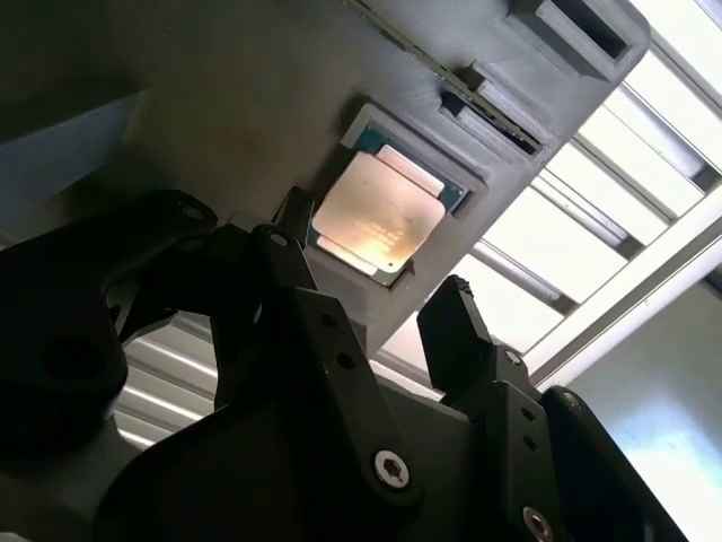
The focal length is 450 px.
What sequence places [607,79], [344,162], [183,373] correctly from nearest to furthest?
[607,79]
[344,162]
[183,373]

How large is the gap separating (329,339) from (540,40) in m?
0.133

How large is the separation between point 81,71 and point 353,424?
0.542 ft

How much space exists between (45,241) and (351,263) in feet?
0.400

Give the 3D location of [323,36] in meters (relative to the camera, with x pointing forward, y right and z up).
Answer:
(0.154, -0.013, 0.081)

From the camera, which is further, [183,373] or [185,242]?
[183,373]

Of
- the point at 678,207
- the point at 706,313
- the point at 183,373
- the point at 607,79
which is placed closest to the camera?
the point at 607,79

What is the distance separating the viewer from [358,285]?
204 mm

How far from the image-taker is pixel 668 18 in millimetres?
158

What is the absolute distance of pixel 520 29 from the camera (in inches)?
5.97

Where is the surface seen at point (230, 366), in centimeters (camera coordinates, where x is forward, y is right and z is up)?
(9.8, -2.8, -2.1)

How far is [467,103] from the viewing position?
14.4cm

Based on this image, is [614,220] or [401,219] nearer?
[401,219]

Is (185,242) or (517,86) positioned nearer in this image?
(185,242)

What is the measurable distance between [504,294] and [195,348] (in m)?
0.162

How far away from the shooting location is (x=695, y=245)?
0.205 m

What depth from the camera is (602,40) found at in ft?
0.446

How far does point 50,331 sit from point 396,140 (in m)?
0.128

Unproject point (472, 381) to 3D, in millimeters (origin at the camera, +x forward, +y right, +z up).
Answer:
(115, 29, -29)

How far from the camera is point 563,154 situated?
183 millimetres

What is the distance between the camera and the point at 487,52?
0.510 feet

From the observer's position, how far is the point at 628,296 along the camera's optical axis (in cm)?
22.0

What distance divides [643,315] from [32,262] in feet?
0.821
